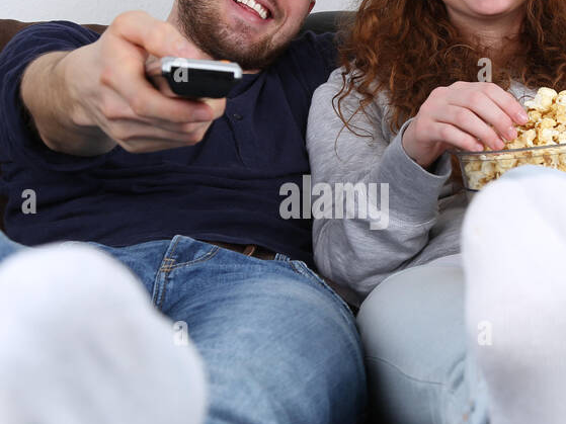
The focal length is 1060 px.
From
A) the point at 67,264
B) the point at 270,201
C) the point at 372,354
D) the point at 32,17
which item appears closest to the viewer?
the point at 67,264

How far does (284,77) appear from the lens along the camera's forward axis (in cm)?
153

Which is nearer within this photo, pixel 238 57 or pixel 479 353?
pixel 479 353

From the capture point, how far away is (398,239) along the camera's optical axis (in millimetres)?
1253

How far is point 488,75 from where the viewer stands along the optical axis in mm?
1479

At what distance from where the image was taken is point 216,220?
130 centimetres

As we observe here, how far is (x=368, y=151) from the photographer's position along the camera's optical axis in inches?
53.8

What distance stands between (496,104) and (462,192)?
0.31 metres

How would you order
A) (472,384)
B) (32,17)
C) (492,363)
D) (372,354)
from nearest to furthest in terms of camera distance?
(492,363)
(472,384)
(372,354)
(32,17)

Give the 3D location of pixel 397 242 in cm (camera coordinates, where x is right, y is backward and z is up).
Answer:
(14, -126, -4)

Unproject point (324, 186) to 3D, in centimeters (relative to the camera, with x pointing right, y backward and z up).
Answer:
(5, -134, 3)

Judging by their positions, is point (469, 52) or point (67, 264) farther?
point (469, 52)

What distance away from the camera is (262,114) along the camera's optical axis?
4.78ft

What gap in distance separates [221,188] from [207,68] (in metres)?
0.52

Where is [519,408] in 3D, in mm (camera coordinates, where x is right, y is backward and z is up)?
(143, -635, -119)

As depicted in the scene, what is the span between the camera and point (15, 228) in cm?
135

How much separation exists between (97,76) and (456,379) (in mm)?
409

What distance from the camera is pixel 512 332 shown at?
61 centimetres

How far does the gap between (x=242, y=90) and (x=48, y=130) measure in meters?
0.34

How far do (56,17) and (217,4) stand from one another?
509mm

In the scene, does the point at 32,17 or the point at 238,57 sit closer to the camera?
the point at 238,57

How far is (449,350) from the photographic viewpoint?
0.93m
